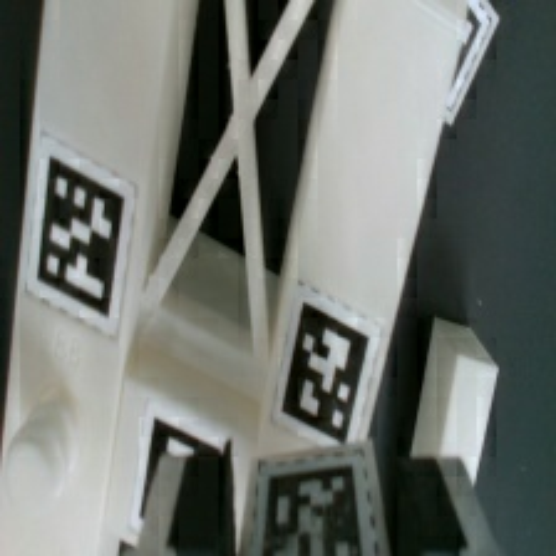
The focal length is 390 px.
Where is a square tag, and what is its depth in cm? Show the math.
Pixel: (83, 214)
Edge pixels: (34, 231), (128, 240)
Size in the image = √((128 - 34)² + (240 - 231)²) = 94 px
Actual size ≈ 2.5 cm
Depth = focal length × actual size / size in the image = 390 × 2.5 / 94 = 10.4 cm
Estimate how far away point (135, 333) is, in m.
0.117
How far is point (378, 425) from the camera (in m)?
0.226
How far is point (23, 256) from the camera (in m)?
0.107
